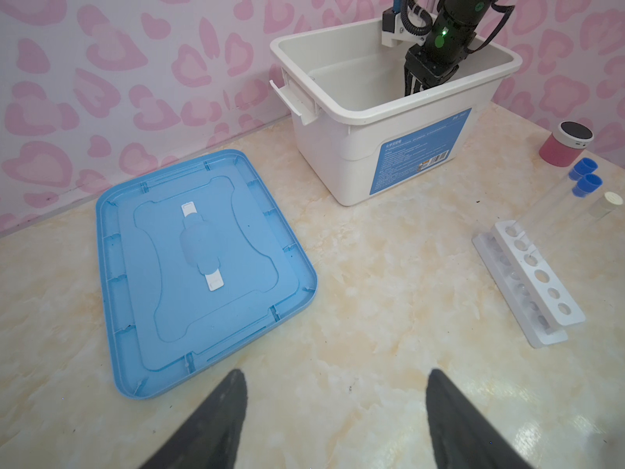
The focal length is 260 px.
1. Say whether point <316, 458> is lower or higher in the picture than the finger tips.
Lower
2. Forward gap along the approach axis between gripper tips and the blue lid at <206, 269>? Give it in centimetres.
Around 24.7 centimetres
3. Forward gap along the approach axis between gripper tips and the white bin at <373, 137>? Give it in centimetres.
Around 28.7 centimetres
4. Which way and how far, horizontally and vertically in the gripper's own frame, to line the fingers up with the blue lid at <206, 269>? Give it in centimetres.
Left by 17.2 centimetres, then down by 11.7 centimetres
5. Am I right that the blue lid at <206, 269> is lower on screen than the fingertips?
Nope
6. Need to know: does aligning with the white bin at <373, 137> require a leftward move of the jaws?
Nope
